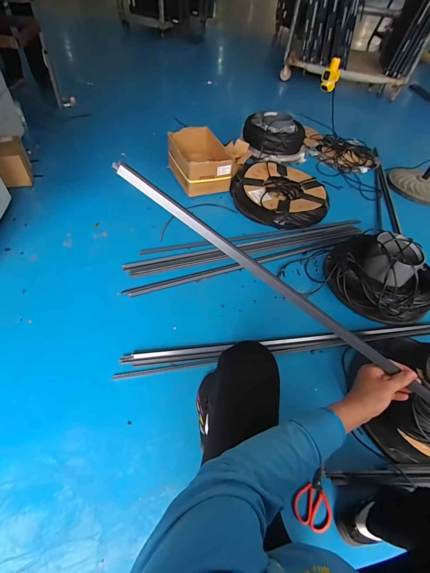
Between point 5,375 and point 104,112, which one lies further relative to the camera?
point 104,112

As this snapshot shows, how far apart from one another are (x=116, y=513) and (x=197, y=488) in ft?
2.00

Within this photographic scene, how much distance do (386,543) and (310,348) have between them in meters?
0.56

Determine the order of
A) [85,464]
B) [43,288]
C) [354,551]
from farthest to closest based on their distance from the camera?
[43,288]
[85,464]
[354,551]

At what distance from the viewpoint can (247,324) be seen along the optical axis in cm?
112.6

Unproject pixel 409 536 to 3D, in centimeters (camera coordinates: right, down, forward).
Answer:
(42.4, 54.7, 63.5)

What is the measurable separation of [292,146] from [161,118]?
1.03m

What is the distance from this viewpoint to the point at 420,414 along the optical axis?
0.82 m

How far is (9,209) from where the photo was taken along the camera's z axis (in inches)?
54.30

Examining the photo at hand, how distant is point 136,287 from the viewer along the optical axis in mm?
1185

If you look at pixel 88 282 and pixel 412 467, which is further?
pixel 88 282

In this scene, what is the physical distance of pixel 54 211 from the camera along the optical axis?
4.740ft

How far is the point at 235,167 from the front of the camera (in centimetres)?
165.9

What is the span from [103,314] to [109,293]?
0.10 metres

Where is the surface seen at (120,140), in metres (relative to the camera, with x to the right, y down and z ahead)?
(-0.640, -0.991, 1.974)

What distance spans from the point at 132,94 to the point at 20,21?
0.78m

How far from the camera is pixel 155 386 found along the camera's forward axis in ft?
3.09

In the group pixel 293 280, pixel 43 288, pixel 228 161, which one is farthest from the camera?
pixel 228 161

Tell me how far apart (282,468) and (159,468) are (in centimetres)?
56.4

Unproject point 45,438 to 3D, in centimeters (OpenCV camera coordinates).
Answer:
(-49.0, 43.9, 84.0)

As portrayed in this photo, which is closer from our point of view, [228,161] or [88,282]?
[88,282]

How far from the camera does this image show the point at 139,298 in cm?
115.5

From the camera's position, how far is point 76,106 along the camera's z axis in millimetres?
2108
